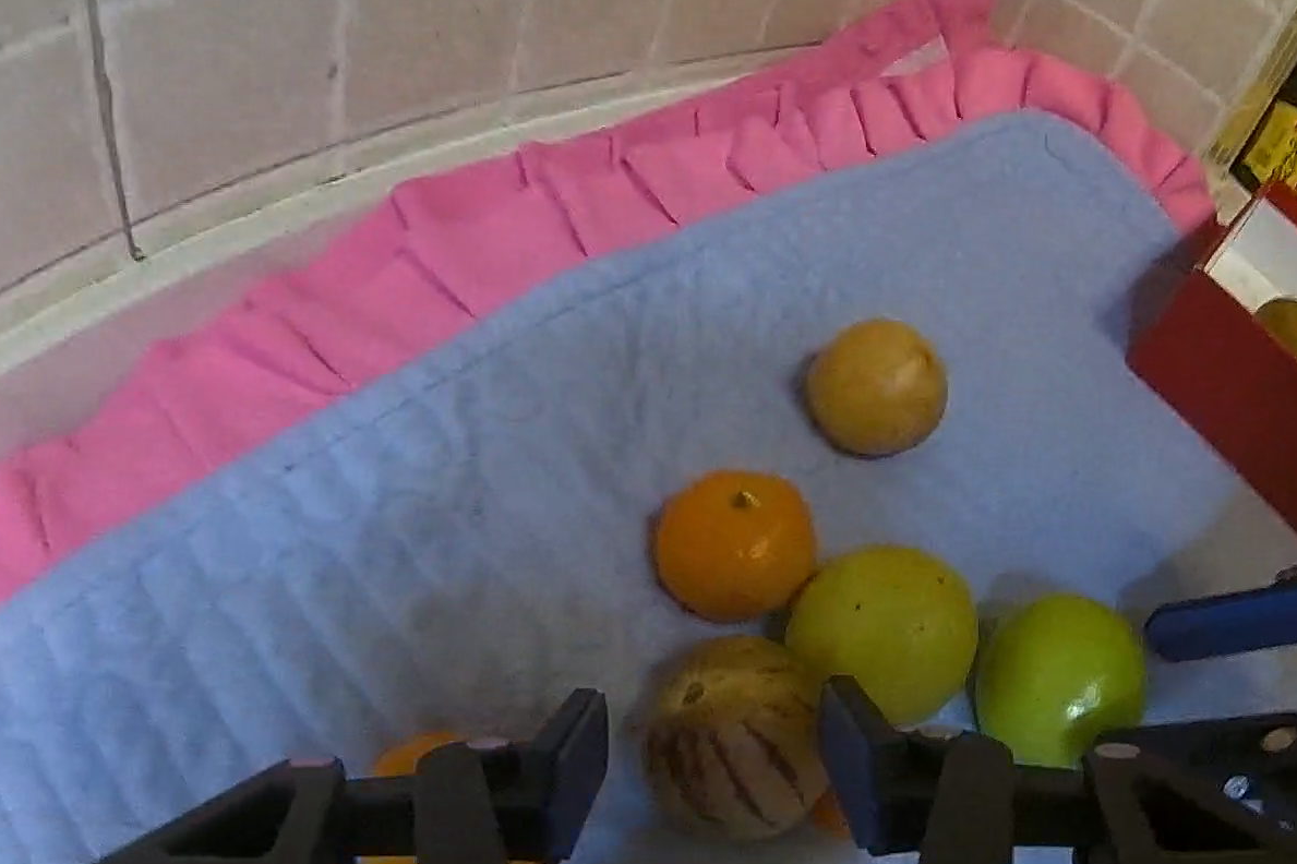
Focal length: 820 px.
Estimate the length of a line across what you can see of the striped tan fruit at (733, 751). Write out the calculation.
True size ≈ 4.4 cm
Opposite edges: (723, 638), (742, 840)
Size in pixels = √((742 − 723)² + (840 − 638)²) = 203 px
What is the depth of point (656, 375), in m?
0.255
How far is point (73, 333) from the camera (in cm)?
18.8
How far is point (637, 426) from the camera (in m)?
0.241
